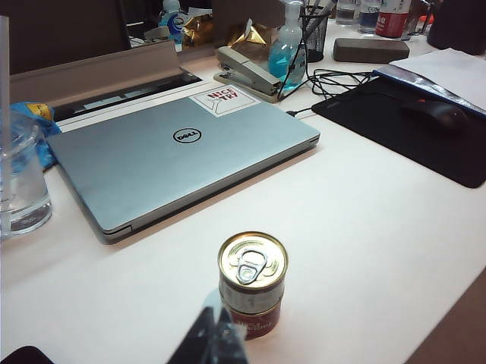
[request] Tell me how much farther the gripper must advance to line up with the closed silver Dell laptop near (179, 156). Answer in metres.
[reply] 0.340 m
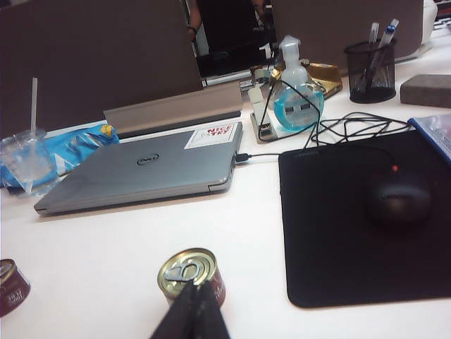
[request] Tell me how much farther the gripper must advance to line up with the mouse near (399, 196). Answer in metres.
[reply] 0.189 m
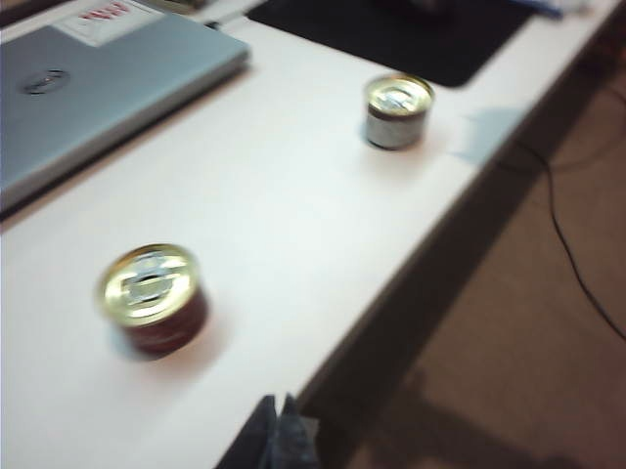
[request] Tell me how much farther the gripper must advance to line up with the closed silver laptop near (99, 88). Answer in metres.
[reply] 0.345 m
